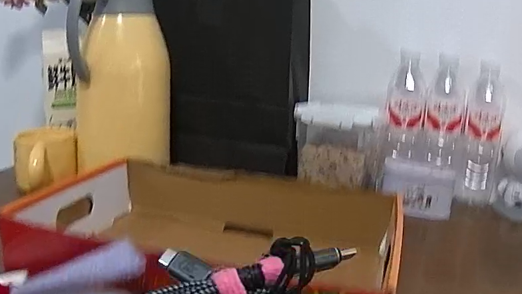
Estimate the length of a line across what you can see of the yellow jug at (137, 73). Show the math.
True span ≈ 12.8 cm
Opposite edges: (78, 73), (170, 73)
Apparent span = 170 − 78 = 92 px
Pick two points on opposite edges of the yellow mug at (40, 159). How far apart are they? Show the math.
True span ≈ 9.4 cm
Opposite edges: (13, 160), (77, 158)
Apparent span = √((77 − 13)² + (160 − 158)²) = 64 px
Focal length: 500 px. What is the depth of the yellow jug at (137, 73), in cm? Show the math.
Distance = focal length × true span ÷ apparent span = 500 × 12.8 ÷ 92 = 69.6 cm
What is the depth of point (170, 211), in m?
0.596
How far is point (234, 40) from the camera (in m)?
0.711
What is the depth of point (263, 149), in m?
0.732
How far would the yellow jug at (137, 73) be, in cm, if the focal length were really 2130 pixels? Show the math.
Distance = focal length × true span ÷ apparent span = 2130 × 12.8 ÷ 92 = 296.3 cm
